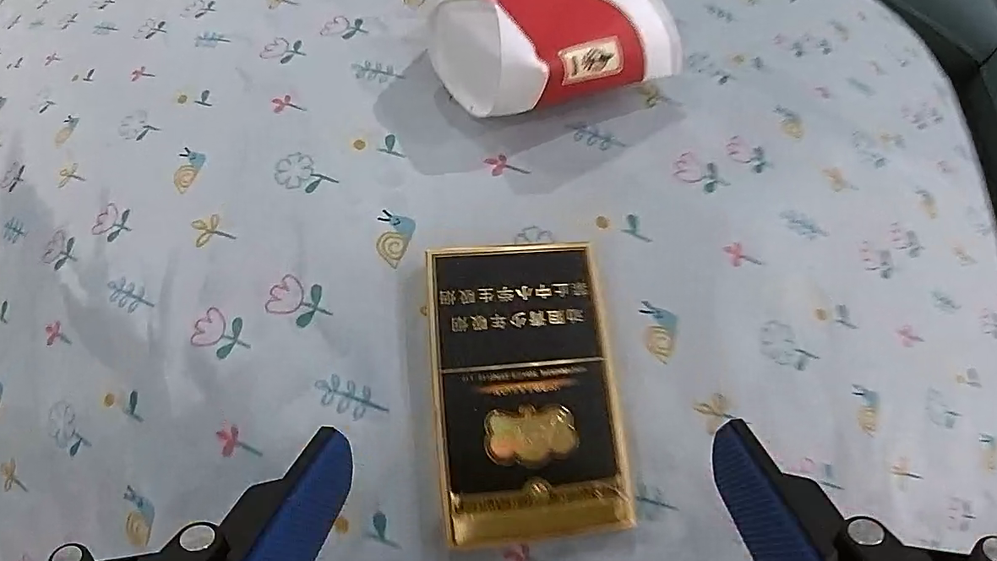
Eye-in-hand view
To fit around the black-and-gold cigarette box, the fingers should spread 54 mm.
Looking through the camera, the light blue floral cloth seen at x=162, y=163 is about 174 mm away.
